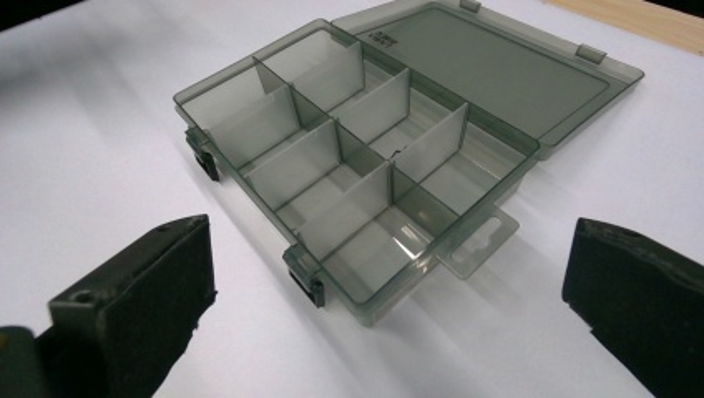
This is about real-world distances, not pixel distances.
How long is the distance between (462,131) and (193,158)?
0.19 metres

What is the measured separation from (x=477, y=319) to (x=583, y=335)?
4.9 cm

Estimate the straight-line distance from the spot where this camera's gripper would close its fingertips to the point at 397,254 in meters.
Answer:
0.10

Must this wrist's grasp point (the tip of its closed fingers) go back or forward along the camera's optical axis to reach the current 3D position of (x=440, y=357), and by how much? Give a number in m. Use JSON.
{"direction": "forward", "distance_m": 0.061}

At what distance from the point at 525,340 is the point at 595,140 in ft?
0.48

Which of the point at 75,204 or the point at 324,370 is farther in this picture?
the point at 75,204

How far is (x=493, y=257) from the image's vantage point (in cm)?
19.9

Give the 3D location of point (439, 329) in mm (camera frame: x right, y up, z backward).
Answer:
(44, -66, -181)

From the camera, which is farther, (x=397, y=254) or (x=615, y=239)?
(x=397, y=254)

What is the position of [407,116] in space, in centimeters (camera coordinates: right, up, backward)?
(4.1, 6.0, -26.6)

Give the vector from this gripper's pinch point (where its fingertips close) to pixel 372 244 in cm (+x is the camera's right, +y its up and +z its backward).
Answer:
(0.4, -2.0, -9.8)

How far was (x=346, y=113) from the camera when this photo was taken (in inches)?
8.64

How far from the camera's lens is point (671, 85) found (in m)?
0.26

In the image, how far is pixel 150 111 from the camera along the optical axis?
30.8cm

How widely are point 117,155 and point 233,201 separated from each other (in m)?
0.12

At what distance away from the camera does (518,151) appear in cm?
20.2

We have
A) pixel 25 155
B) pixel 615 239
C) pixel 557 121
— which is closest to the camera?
pixel 615 239

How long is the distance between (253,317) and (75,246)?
0.453ft

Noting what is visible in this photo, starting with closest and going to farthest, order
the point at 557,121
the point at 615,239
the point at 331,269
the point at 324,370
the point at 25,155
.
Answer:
the point at 615,239 → the point at 324,370 → the point at 331,269 → the point at 557,121 → the point at 25,155

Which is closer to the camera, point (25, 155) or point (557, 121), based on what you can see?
point (557, 121)

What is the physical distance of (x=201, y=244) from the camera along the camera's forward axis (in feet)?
0.26

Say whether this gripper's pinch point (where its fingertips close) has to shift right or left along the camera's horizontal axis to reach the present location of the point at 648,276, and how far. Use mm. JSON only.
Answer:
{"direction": "right", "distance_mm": 46}

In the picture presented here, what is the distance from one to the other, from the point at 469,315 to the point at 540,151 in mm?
94

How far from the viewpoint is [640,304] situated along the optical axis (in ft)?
0.22

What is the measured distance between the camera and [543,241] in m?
0.20

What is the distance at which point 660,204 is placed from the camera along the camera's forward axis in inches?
8.09

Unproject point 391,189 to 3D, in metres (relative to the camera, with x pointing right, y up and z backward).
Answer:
(0.023, 0.005, -0.210)
